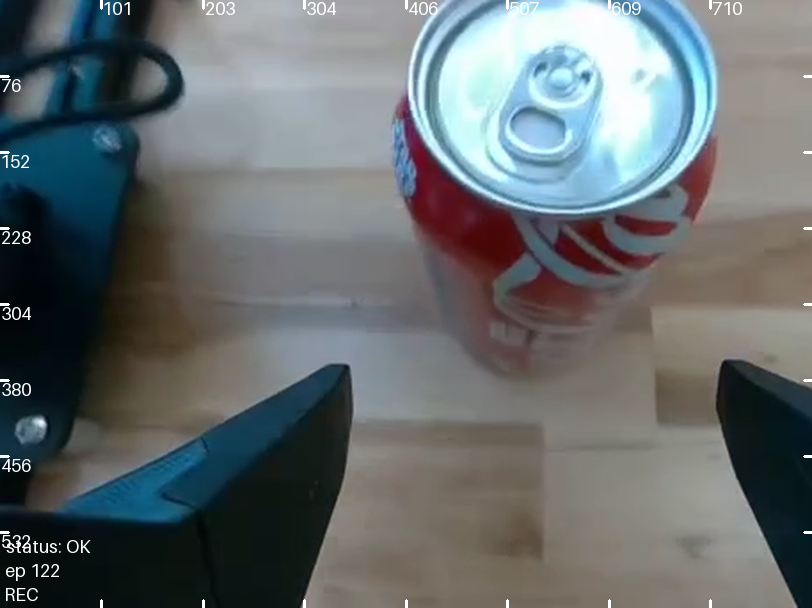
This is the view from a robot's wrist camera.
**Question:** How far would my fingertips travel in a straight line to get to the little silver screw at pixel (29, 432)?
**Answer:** approx. 17.1 cm

